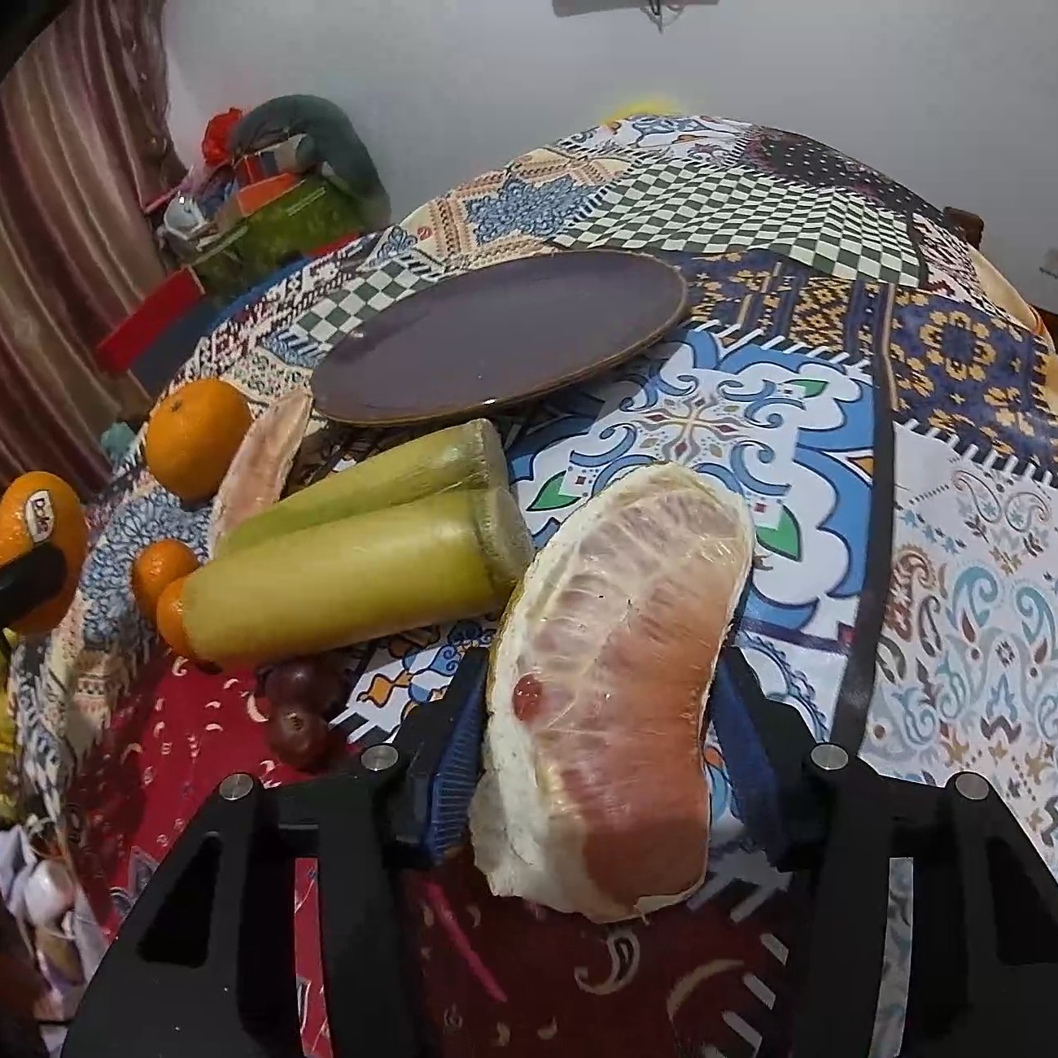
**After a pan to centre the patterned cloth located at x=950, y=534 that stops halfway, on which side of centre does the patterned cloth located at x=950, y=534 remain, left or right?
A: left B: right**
B

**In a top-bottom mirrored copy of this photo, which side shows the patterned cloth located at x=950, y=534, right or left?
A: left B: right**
B

